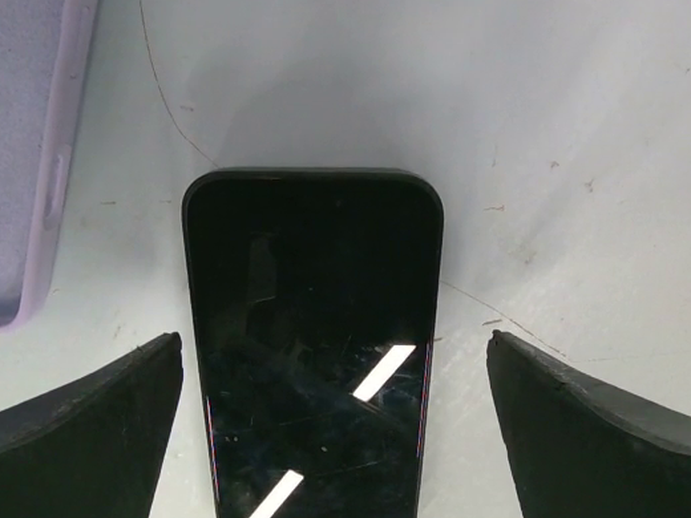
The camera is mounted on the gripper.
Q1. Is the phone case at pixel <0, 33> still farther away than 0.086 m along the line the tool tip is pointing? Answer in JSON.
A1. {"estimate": false}

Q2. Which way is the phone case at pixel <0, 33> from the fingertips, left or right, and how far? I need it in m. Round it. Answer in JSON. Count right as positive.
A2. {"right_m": -0.09}

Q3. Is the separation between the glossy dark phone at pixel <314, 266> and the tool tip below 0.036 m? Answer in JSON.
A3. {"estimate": true}

